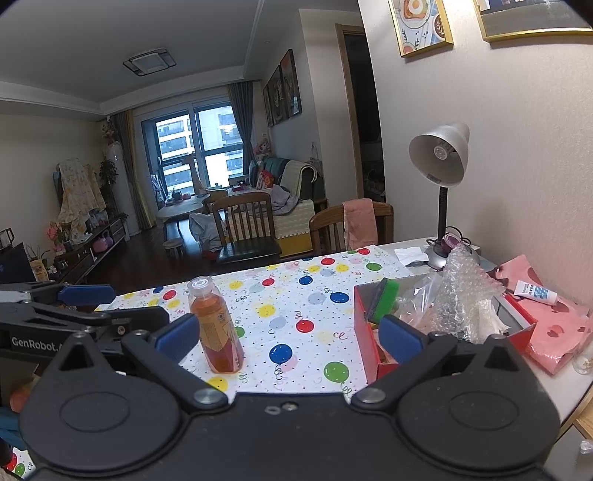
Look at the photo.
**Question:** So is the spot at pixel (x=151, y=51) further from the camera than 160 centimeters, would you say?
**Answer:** Yes.

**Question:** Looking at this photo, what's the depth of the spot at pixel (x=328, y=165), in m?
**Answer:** 2.223 meters.

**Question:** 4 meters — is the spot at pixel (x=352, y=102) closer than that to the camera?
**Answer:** Yes.

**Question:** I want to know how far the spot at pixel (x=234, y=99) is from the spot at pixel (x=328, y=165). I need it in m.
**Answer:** 3.142 meters.

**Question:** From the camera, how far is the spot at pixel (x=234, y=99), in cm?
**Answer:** 429.2 centimeters.

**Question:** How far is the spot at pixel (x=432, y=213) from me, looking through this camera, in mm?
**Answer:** 999 millimeters.

